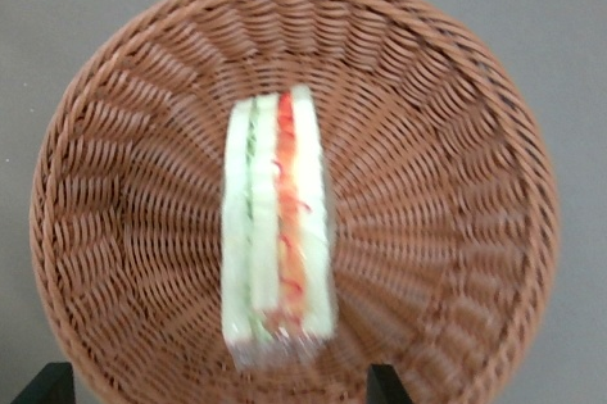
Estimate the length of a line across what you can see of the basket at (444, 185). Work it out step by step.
Physical span ≈ 29.0 cm
Edge pixels: (61, 344), (522, 101)
Span in pixels = √((522 − 61)² + (344 − 101)²) = 521 px
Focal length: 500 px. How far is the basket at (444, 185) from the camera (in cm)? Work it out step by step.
Distance from the camera = focal length × physical span / span in pixels = 500 × 29.0 / 521 = 27.8 cm
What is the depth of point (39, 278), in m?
0.29
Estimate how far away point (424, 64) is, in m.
0.27
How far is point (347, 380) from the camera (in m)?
0.32
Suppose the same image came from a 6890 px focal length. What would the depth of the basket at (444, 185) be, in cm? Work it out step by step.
Distance from the camera = focal length × physical span / span in pixels = 6890 × 29.0 / 521 = 383.5 cm
